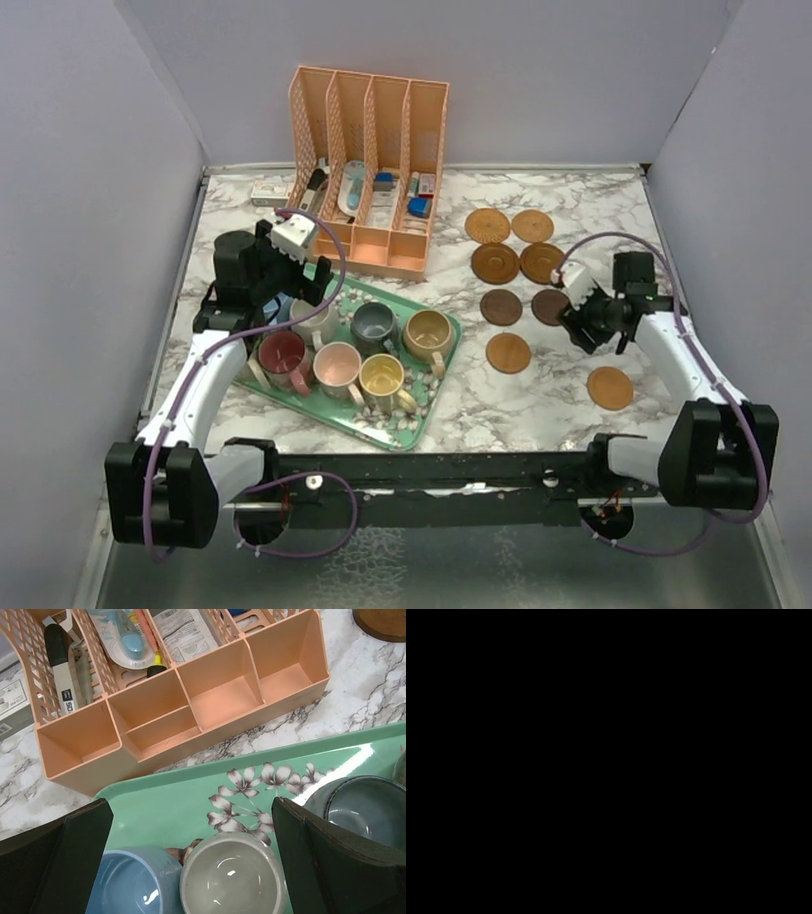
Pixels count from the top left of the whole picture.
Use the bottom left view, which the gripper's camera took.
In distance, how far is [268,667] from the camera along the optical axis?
361 mm

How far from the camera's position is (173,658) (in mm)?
393

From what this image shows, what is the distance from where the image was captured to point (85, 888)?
115 mm

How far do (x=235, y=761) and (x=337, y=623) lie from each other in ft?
0.831

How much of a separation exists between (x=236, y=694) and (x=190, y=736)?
77 mm

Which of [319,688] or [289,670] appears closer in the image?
[319,688]

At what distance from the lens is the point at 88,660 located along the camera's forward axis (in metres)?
0.424

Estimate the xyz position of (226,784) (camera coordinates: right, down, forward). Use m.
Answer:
(0.029, 0.028, 0.331)

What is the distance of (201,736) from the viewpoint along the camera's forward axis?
0.324 m

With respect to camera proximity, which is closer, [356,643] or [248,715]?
[248,715]

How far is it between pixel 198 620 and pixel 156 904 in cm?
37.3

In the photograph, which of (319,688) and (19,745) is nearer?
(319,688)

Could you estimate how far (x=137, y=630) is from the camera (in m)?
0.401

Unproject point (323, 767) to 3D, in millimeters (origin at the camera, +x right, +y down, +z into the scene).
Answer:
(141, 7, 323)

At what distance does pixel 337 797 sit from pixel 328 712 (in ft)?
0.412

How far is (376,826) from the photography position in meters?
0.272

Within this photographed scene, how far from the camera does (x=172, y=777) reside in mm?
338
